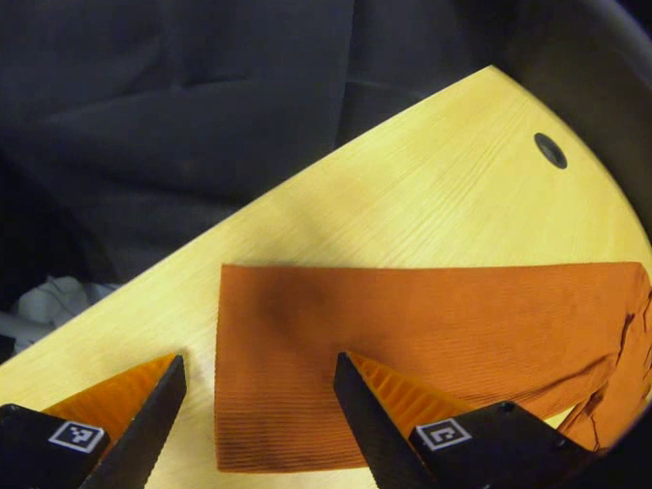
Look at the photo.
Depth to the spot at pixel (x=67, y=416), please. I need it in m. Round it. ~0.06 m.
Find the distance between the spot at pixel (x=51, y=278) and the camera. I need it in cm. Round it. ~74 cm.
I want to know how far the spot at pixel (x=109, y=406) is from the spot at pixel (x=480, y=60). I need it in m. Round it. ~0.55 m.
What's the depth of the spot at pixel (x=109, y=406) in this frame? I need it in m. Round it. ~0.07 m.
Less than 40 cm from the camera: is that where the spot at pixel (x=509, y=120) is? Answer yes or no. Yes.
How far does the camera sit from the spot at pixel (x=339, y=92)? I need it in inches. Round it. ~17 in.
